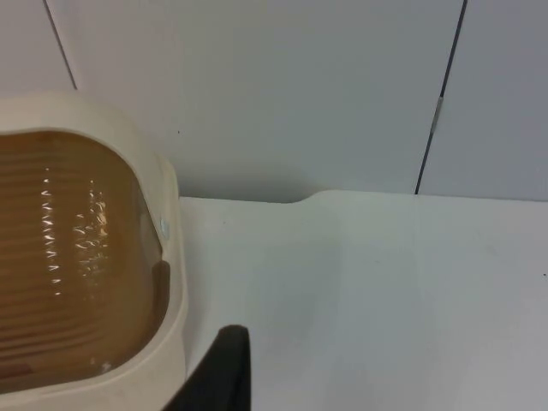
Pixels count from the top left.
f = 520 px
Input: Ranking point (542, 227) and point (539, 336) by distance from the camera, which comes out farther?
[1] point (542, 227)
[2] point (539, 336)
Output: [1]
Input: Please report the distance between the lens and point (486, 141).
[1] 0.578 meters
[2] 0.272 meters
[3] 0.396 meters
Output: [1]
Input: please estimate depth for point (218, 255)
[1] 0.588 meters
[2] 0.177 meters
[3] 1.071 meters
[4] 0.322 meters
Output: [1]
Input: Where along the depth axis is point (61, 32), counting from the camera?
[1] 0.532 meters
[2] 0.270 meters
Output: [1]
